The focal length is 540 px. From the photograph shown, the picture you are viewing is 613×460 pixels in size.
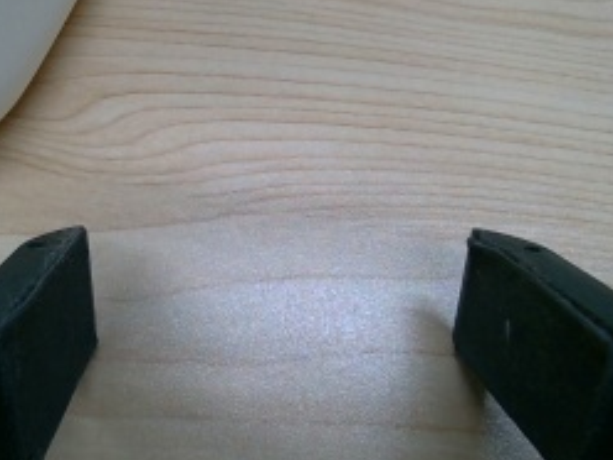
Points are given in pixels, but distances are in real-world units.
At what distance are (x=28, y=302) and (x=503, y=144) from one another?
4.42 inches

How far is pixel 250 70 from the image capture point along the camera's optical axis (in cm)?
13.9

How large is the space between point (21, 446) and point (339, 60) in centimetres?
11.7

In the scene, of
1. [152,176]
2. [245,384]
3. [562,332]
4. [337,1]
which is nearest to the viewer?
[562,332]

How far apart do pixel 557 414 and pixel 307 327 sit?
4.6 centimetres

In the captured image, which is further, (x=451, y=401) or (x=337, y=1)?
(x=337, y=1)

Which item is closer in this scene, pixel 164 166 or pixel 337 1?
pixel 164 166

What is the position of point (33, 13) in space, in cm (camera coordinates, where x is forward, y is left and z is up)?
(10.6, 5.7, 4.5)

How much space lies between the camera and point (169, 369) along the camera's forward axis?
98 millimetres

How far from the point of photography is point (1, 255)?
10.4 cm

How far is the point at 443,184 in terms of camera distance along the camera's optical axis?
0.13m

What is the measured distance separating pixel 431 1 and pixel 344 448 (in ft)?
0.41

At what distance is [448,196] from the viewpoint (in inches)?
4.96

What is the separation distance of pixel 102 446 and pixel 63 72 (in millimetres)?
93

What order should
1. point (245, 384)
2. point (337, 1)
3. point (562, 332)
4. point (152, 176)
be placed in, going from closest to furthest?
point (562, 332) → point (245, 384) → point (152, 176) → point (337, 1)

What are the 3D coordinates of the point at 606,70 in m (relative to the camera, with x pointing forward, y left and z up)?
(0.153, -0.077, 0.041)

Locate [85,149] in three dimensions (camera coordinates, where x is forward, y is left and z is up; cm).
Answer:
(12.0, 5.2, 1.9)

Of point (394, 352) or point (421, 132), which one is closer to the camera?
point (394, 352)

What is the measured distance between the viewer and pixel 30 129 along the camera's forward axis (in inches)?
4.77

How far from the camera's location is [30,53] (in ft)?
0.35

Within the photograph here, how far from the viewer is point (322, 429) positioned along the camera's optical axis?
0.10 m

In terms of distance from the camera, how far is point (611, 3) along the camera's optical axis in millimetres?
167

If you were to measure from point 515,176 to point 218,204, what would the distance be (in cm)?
6.8
